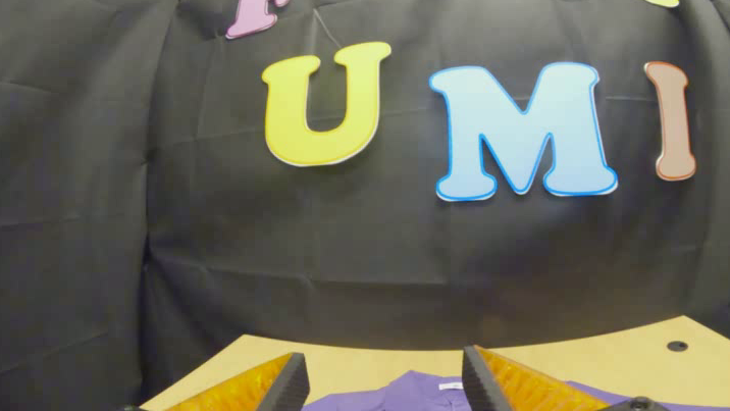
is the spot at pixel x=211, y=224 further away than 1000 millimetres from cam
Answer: no
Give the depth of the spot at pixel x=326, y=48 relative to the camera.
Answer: 771 millimetres
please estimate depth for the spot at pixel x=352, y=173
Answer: 710 millimetres
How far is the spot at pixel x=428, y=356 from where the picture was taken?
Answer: 654 millimetres
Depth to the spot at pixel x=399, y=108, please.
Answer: 683 millimetres
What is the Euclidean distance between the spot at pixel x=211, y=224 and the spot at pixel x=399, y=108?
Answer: 611 millimetres
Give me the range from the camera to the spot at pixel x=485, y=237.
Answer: 641 millimetres
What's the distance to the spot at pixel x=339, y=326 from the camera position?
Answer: 736 millimetres
